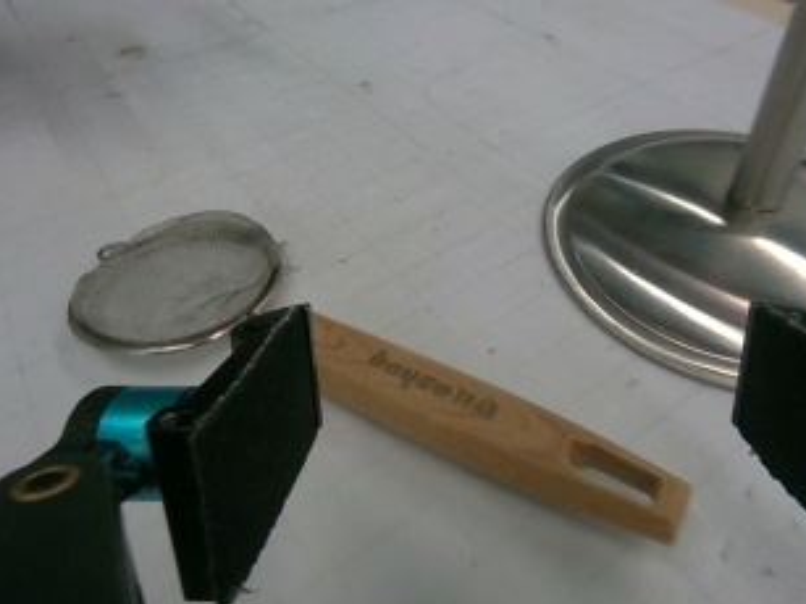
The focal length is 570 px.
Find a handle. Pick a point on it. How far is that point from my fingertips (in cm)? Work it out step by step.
Where the fingertips would meet: at (512, 347), depth ≈ 11.2 cm
Handle: at (489, 421), depth ≈ 14.3 cm
Ahead = object depth - fingertip depth = 14.3 - 11.2 = 3.1 cm
Right of the fingertips ≈ -0.3 cm
Down from the fingertips ≈ 2.0 cm
Straight-line distance = √(ahead² + right² + down²) = √(3.1² + (-0.3)² + 2.0²) = 3.7 cm
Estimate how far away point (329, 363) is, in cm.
16.0
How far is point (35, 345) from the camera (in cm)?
18.9
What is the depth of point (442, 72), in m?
0.317
